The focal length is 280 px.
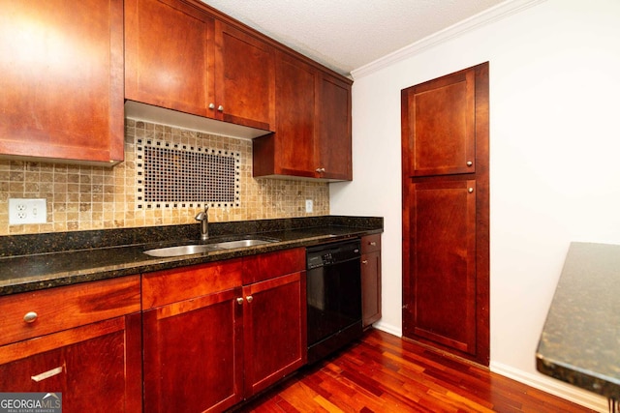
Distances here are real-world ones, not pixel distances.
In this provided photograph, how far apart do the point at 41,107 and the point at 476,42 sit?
2.47 m

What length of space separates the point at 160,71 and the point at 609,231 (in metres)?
2.50

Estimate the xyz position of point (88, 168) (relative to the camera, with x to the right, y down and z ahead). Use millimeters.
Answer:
(-1204, -205, 1500)

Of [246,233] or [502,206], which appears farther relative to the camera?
[246,233]

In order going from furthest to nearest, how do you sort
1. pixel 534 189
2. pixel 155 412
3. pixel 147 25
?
pixel 534 189 → pixel 147 25 → pixel 155 412

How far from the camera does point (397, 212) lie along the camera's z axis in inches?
91.5

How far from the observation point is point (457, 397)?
161cm

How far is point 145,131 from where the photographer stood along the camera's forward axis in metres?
1.69

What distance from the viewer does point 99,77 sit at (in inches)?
49.2

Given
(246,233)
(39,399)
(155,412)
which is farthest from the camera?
(246,233)

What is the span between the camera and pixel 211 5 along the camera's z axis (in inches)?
65.8

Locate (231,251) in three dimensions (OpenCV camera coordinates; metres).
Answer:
(-0.40, 0.23, 1.39)

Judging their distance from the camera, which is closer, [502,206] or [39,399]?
[39,399]

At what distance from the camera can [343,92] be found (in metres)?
2.55

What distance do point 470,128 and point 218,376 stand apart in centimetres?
216

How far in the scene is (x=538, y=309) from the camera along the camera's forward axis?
1.69 metres

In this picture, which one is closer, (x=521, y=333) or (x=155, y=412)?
(x=155, y=412)

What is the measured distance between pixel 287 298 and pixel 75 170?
4.43 feet

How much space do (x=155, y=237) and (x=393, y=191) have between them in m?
1.82

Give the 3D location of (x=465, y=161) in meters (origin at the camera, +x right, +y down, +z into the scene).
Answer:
(1.10, -0.32, 1.95)

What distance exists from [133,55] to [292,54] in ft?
3.58

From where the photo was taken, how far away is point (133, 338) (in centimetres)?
111

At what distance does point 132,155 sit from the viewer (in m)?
1.64
